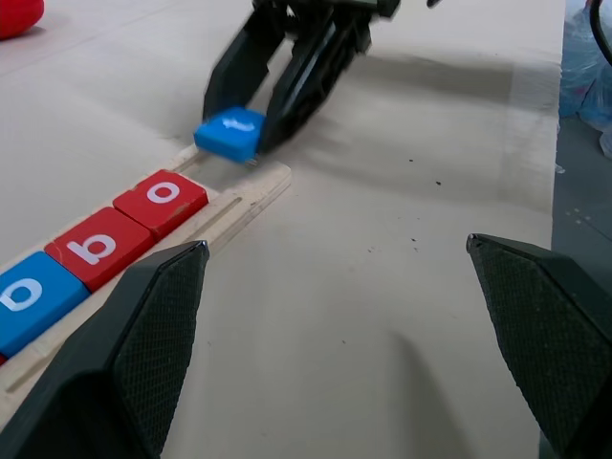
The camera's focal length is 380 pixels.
Compute the depth of the red letter block at pixel 164,200 in camera coordinates.
17cm
I'm curious how wide the red letter block at pixel 164,200 is.
3cm
